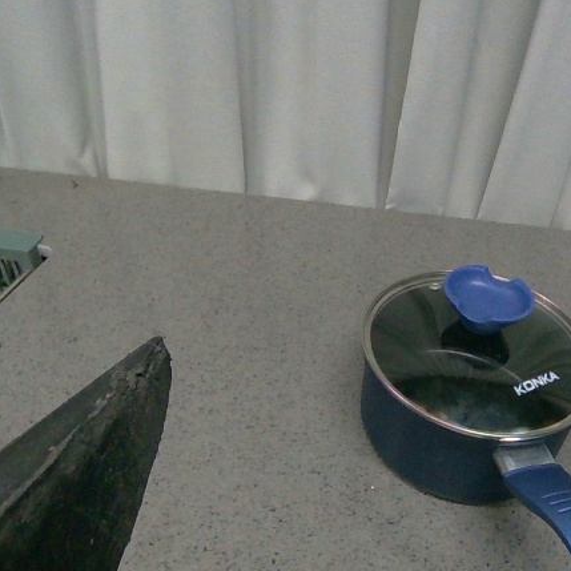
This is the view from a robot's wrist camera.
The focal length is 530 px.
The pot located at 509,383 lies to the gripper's right.
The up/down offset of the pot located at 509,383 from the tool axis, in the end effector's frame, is 7.2 inches down.
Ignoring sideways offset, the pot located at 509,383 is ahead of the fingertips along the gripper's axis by 7.4 inches.
